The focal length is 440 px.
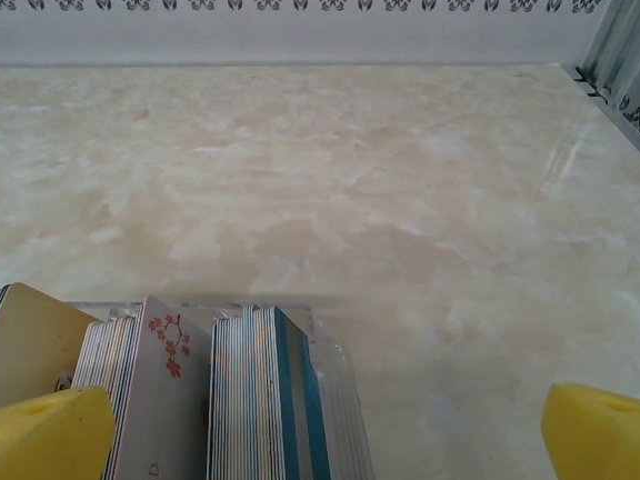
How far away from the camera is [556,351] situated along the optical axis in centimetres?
20.1

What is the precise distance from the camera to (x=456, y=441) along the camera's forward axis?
173mm

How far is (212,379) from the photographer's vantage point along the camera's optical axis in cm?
13.3

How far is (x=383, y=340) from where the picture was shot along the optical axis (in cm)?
20.5

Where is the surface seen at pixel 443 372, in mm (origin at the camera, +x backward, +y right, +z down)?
(-194, 55, 59)

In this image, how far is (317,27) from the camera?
419mm

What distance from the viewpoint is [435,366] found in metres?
0.196

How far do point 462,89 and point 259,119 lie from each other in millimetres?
180

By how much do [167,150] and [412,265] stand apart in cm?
19.0

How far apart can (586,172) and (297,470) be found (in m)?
0.285

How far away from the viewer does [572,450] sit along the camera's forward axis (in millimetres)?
83

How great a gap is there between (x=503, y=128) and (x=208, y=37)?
0.935ft

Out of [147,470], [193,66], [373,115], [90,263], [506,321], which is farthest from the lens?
[193,66]

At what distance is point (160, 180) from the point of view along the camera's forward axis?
0.940 feet

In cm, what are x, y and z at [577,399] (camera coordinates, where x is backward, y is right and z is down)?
(-8.1, 4.9, 3.0)

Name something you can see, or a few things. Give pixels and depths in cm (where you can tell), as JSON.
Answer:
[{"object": "credit cards", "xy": [248, 405], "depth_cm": 12.6}, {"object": "clear plastic rack", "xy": [338, 416]}]

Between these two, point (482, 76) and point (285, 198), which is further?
point (482, 76)

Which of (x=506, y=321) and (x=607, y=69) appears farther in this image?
(x=607, y=69)
